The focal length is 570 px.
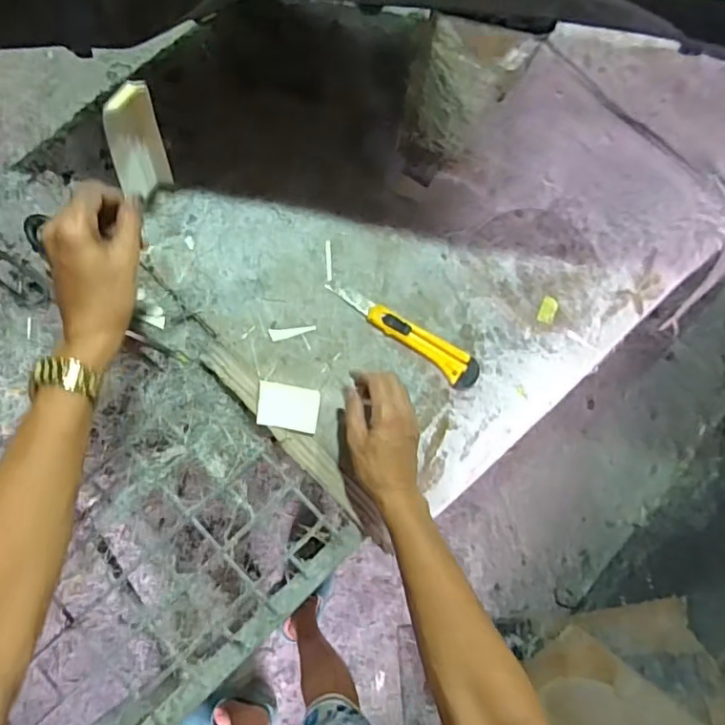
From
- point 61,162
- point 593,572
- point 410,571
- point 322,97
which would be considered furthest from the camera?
point 593,572

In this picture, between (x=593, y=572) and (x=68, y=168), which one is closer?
(x=68, y=168)

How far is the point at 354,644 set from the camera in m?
1.288

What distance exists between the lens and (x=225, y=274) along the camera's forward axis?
2.206 feet

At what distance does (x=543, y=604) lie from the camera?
1.339m

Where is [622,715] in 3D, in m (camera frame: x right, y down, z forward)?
(0.487, 0.678, 1.111)

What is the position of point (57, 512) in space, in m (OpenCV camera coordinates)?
(-0.215, 0.106, 0.370)

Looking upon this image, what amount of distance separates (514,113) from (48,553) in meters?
0.727

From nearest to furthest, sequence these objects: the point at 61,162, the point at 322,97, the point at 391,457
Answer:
the point at 391,457, the point at 61,162, the point at 322,97

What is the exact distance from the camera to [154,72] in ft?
2.339

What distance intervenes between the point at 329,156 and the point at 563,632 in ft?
3.693

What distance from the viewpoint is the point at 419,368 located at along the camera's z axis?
68.6 centimetres

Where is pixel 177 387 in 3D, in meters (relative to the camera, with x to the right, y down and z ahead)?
(-0.217, 0.030, 0.641)

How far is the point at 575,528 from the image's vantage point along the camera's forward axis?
1399mm

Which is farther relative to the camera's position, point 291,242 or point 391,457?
point 291,242

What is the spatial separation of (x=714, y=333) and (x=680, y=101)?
2.962ft

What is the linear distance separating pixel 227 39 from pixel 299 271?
318mm

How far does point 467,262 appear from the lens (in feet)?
2.425

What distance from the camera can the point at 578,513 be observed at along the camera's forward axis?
1.408 metres

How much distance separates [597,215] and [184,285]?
20.12 inches

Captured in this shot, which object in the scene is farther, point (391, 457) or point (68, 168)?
point (68, 168)

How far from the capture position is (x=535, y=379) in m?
0.714

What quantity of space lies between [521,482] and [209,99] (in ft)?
3.556
